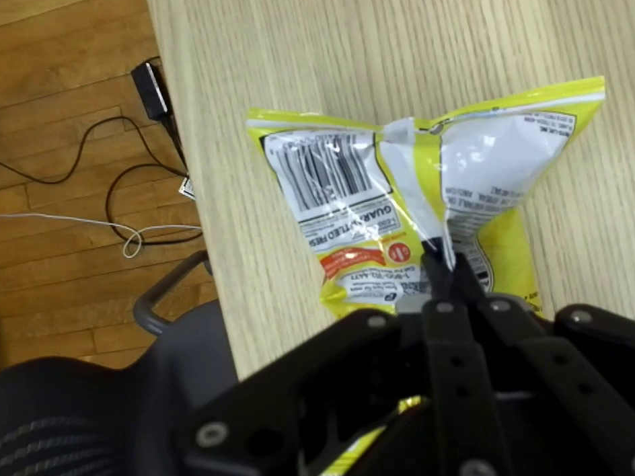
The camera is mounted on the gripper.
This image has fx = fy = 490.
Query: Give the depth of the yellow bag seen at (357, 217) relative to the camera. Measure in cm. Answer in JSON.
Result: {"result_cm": 16.3}
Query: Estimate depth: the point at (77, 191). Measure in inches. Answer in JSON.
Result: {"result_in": 41.1}
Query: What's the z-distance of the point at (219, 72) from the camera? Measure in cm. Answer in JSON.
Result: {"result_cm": 25.3}
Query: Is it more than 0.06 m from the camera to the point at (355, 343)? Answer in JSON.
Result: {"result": true}
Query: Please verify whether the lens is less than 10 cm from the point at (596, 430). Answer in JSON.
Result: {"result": true}
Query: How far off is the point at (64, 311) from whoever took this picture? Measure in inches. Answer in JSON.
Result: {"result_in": 42.4}
